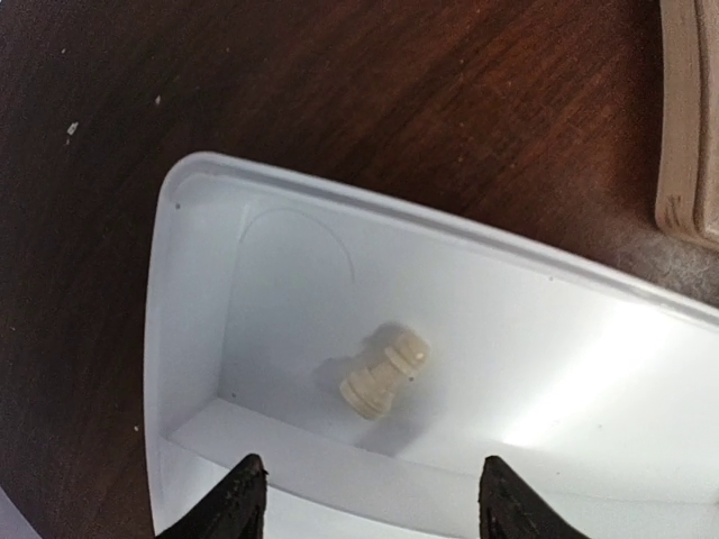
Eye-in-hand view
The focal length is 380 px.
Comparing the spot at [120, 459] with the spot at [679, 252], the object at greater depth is the spot at [120, 459].
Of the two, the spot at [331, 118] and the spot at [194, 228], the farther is the spot at [331, 118].
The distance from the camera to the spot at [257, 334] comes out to 122 mm.
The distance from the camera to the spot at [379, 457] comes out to 122 mm.
